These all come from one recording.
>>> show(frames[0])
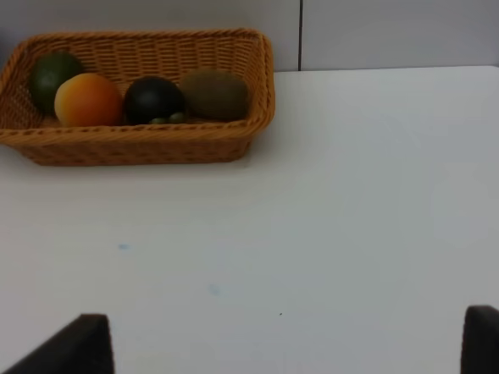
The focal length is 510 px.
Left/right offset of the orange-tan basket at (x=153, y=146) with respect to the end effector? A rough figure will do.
left 0.12 m
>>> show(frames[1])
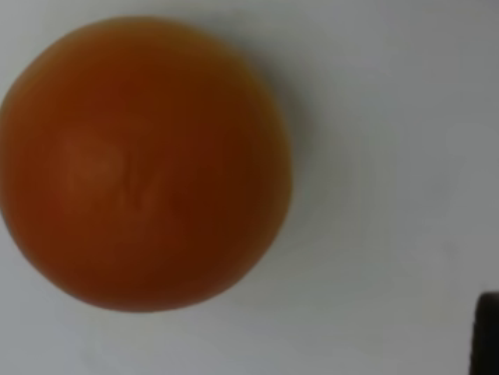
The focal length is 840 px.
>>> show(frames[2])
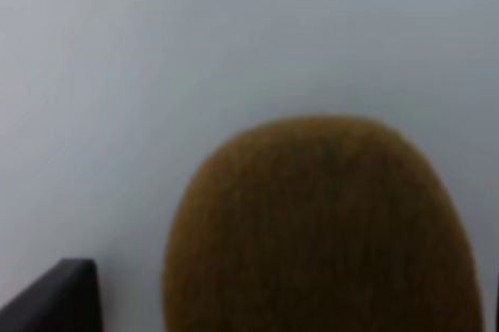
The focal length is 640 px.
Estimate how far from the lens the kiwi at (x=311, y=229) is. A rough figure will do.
0.10 m
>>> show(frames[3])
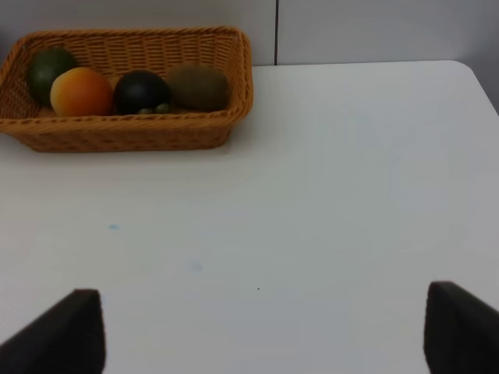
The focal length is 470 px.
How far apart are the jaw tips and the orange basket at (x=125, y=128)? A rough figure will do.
0.40 m
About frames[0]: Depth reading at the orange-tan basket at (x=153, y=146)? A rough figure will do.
0.51 m
